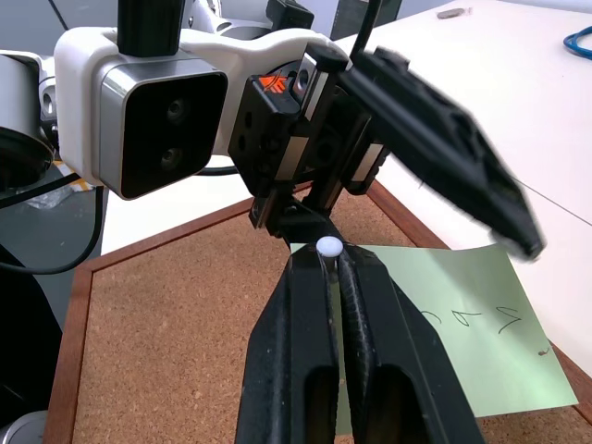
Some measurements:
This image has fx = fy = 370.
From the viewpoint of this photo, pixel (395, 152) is 105 millimetres away.
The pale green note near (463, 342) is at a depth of 107 millimetres.
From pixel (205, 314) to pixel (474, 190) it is 217 millimetres.
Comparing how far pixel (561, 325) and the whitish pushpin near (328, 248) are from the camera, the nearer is the whitish pushpin near (328, 248).
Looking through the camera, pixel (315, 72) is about 110 millimetres away.
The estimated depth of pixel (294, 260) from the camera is 84 millimetres.
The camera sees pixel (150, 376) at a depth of 232 millimetres.
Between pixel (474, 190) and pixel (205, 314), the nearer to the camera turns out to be pixel (474, 190).
